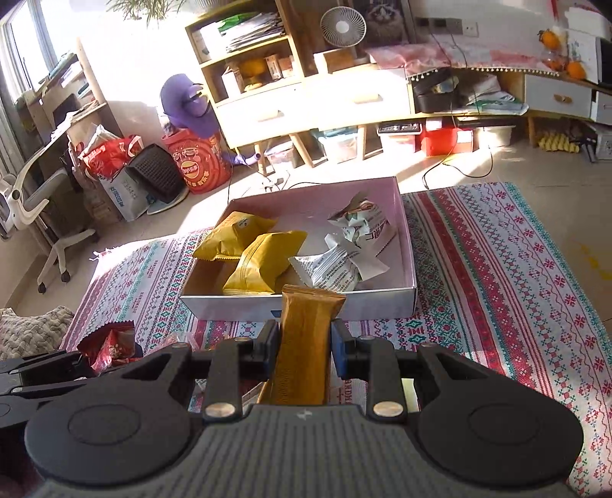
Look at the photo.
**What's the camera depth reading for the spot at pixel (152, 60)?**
About 102.5 cm.

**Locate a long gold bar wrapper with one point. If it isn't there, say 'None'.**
(304, 345)

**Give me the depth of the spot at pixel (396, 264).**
About 30.8 cm.

